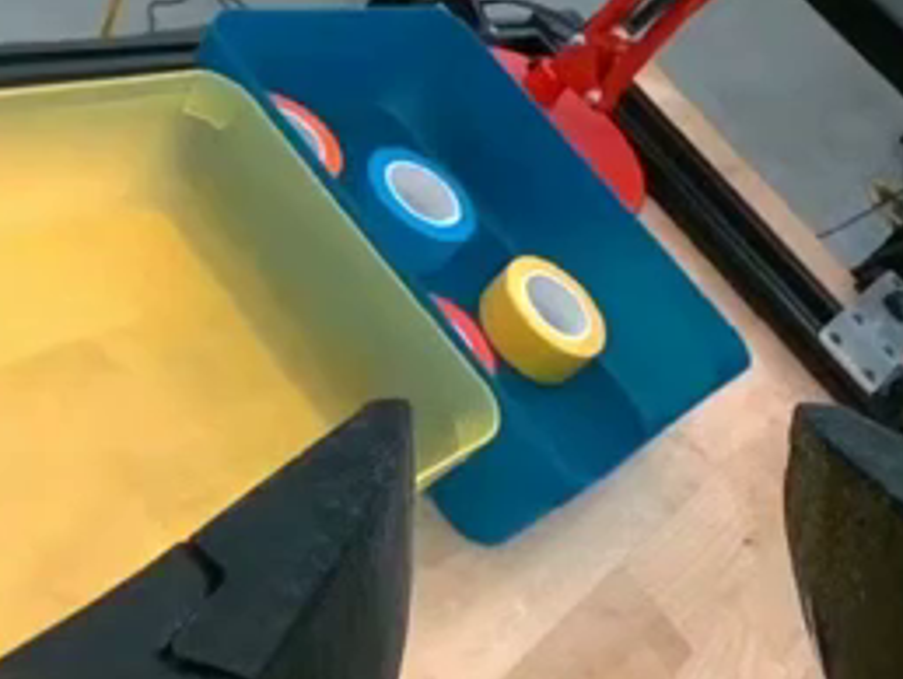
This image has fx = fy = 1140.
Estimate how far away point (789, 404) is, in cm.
68.9
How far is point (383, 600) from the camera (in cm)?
8.9
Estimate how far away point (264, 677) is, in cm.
6.0
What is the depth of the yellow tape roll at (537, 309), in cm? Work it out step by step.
Actual span ≈ 5.9 cm
Edge pixels: (497, 279), (584, 365)
Apparent span = √((584 − 497)² + (365 − 279)²) = 122 px
Distance = focal length × actual span ÷ apparent span = 1140 × 5.9 ÷ 122 = 55.1 cm
